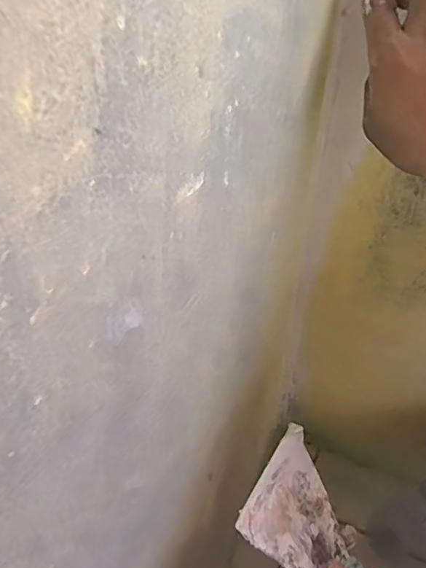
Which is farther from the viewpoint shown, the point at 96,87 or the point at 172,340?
the point at 172,340

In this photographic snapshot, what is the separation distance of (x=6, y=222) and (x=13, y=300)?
21 millimetres

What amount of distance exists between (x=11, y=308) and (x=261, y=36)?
17.5cm

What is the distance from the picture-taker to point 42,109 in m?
0.112

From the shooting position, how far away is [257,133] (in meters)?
0.263

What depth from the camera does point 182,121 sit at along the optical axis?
177mm

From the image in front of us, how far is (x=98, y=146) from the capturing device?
136 mm

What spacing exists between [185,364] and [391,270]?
32.7 cm

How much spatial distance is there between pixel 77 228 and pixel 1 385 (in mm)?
47

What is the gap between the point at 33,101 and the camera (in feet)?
0.354

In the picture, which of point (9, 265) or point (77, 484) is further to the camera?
point (77, 484)

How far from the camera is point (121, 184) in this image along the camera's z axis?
0.154 m

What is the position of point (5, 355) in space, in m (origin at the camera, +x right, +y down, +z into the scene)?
(-0.053, 0.018, 0.126)

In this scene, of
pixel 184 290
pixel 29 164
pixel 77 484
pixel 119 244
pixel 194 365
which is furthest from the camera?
pixel 194 365

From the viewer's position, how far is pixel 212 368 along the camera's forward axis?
12.84 inches

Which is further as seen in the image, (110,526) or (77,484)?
(110,526)

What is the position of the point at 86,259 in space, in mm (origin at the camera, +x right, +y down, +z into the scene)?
(-38, -8, 147)

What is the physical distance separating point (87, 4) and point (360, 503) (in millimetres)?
851

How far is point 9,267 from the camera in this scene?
11.7 centimetres

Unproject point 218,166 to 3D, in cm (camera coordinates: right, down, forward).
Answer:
(0.3, -5.6, 22.4)

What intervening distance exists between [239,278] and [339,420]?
58.8cm

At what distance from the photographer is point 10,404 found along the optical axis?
0.442ft

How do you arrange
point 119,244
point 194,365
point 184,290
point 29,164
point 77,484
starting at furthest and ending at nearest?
1. point 194,365
2. point 184,290
3. point 77,484
4. point 119,244
5. point 29,164
